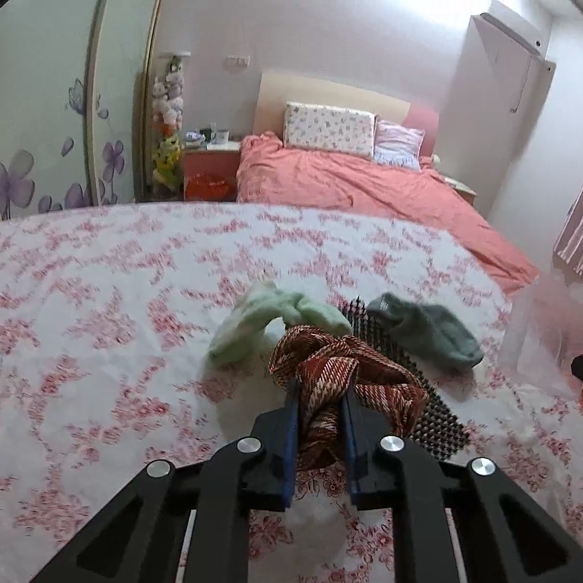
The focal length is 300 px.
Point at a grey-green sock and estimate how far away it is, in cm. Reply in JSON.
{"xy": [429, 333], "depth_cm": 23.1}
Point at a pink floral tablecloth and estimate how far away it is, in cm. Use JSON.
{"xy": [82, 314], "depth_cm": 19.4}
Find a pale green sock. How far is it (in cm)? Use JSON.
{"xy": [250, 314], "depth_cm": 18.3}
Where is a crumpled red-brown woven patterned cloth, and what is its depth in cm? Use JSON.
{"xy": [347, 376], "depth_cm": 11.1}
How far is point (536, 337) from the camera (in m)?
0.171
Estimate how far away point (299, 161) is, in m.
1.563
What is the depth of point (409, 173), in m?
1.909
